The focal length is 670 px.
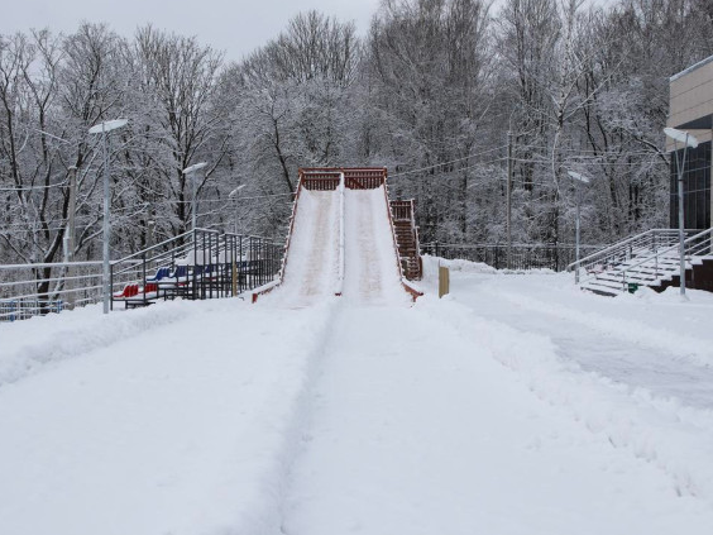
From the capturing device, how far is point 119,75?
36.5 metres

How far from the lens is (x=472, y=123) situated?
44693 mm

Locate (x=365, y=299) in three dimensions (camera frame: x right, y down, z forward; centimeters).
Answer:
(31, 103, 2195)

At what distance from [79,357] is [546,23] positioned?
4126cm

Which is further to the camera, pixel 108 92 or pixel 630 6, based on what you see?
pixel 630 6

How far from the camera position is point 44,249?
33.8 m

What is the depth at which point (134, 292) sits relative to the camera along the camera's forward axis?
21.2 metres

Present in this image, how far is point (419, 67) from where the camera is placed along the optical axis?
45.3 m

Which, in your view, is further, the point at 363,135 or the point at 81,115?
the point at 363,135

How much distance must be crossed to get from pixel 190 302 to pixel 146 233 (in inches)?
1032

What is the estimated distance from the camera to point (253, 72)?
186 feet

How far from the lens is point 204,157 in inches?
1939

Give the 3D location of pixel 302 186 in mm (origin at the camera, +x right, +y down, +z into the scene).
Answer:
(-2954, -4461, 37071)

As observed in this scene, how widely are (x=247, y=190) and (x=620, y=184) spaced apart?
25.2 meters

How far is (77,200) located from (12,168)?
3.33 metres

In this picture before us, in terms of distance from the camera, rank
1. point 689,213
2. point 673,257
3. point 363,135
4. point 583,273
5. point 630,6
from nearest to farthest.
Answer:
point 673,257 < point 689,213 < point 583,273 < point 630,6 < point 363,135

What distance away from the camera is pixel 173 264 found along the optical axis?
2294 cm

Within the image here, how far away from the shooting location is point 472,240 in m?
47.4

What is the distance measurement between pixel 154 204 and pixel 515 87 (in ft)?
81.0

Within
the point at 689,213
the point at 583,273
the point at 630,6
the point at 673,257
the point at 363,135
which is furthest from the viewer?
the point at 363,135

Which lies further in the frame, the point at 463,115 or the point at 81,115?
the point at 463,115

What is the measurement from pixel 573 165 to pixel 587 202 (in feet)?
14.9

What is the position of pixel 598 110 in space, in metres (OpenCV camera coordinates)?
(15.34, -9.93, 42.17)
